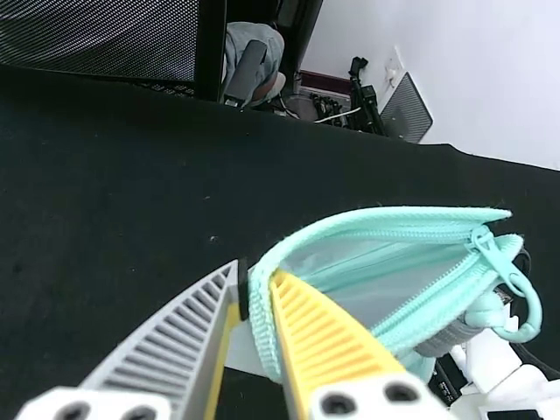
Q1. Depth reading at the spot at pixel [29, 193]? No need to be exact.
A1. Approx. 311 mm

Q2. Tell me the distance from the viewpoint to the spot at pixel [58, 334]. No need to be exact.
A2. Approx. 269 mm

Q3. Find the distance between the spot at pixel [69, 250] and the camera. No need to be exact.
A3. Approx. 298 mm

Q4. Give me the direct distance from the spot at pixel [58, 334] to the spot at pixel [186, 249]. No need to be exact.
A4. Approx. 104 mm

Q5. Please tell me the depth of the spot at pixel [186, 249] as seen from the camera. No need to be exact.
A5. Approx. 318 mm

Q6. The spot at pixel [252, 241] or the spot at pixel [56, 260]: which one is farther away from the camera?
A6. The spot at pixel [252, 241]

